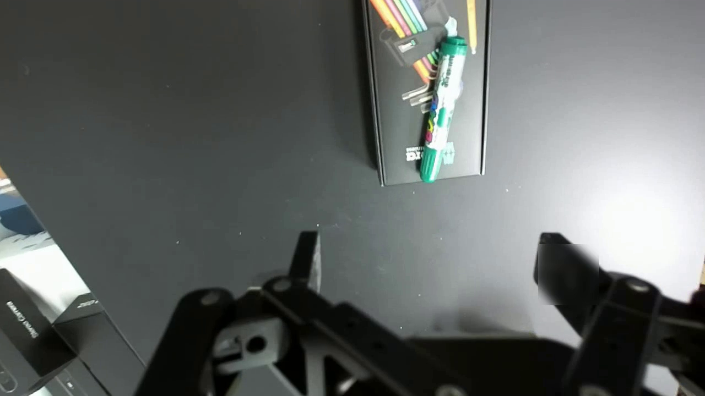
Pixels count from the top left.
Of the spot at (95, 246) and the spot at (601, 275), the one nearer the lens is the spot at (601, 275).
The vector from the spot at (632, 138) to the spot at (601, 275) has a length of 33.5 cm.
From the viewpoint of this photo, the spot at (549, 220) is 43.2 cm away.
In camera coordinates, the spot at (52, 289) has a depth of 75.0 cm.
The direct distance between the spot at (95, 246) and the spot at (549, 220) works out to 49.2 cm.
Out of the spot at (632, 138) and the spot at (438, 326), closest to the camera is the spot at (632, 138).
